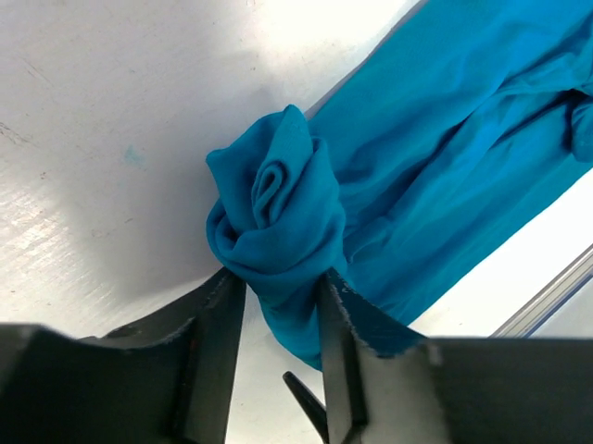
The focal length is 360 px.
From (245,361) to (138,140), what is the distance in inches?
5.05

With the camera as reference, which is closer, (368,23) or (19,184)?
(19,184)

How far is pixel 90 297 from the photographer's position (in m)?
0.127

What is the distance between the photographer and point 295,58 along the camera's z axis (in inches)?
4.79

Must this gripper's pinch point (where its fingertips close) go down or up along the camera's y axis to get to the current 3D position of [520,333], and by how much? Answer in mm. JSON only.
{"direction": "down", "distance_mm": 109}

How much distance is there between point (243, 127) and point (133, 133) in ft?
0.116

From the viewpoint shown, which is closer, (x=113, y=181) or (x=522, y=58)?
(x=113, y=181)

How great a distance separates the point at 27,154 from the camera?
9.7cm

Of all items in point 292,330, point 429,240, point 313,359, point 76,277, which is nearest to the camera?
point 76,277

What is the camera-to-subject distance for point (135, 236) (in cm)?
12.5

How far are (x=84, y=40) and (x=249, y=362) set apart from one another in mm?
160

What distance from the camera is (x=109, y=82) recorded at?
0.098 metres

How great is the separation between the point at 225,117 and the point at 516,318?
1.296ft

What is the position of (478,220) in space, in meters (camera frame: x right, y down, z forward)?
(0.111, -0.002, 0.219)

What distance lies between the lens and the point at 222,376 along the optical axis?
0.105 m

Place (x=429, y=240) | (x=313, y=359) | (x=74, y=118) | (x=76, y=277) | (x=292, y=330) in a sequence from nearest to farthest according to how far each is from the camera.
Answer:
(x=74, y=118) → (x=76, y=277) → (x=292, y=330) → (x=313, y=359) → (x=429, y=240)

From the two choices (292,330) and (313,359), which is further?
(313,359)

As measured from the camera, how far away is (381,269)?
0.197 metres

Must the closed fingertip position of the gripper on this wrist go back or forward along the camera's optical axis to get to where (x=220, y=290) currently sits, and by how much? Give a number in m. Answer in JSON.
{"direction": "back", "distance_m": 0.044}

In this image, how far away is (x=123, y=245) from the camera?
0.124 meters

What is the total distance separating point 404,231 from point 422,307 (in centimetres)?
8.4

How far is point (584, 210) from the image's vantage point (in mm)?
329

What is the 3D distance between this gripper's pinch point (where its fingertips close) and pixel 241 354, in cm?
6.5

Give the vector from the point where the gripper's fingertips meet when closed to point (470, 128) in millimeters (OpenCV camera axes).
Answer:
(86, -62, 16)

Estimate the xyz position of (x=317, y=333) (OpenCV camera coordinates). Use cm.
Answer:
(1.0, 4.7, 15.5)

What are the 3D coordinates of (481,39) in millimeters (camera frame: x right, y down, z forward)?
(78, -77, 150)

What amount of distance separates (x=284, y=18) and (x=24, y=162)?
8.7cm
